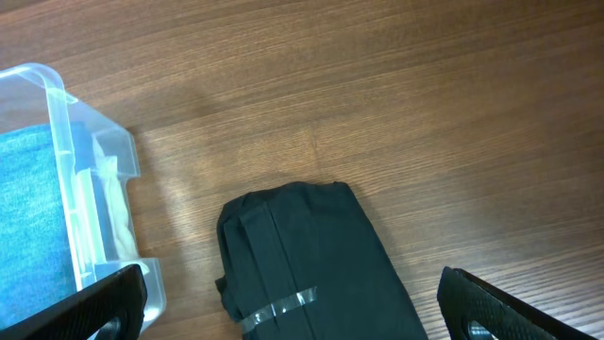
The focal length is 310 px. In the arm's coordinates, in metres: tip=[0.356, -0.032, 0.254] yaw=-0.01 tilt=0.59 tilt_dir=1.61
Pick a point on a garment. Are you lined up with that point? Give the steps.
Garment: pixel (298, 241)
Where the gripper would land: (307, 237)
Error right in the image ≈ -0.009 m
Error up in the image ≈ -0.004 m
Image right, in the arm's axes = (cos(yaw), sin(yaw)) = (cos(-0.01), sin(-0.01)) = (1.000, -0.010)
Image up, in the arm's axes = (-sin(yaw), cos(yaw)) = (0.010, 1.000)
Move = error right × image right + error up × image up = -0.009 × (1.000, -0.010) + (-0.004) × (0.010, 1.000) = (-0.009, -0.004) m
New position = tip + move = (0.356, -0.032) + (-0.009, -0.004) = (0.347, -0.036) m
Length of the move = √((-0.009)² + (-0.004)²) = 0.010 m
Lined up (within 0.02 m)? 0.010 < 0.02, so yes
